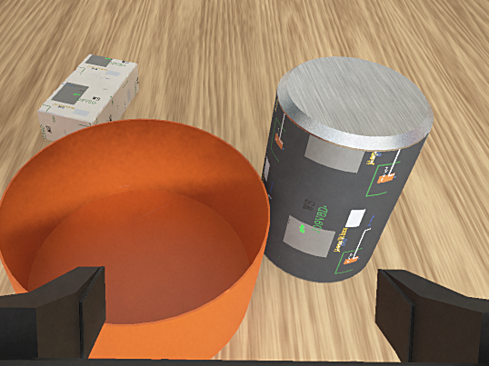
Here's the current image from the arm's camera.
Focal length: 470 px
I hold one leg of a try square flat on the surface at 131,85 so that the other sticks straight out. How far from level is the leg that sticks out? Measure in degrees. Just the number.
0

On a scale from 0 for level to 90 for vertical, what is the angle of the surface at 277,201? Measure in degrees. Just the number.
90

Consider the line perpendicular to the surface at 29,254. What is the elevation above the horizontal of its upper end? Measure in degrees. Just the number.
3

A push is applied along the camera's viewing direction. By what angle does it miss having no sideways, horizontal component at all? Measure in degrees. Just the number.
45

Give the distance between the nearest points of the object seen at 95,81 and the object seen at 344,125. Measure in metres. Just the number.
0.126

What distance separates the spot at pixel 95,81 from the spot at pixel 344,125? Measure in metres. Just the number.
0.222

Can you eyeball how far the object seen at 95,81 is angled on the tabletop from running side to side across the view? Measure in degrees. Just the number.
77

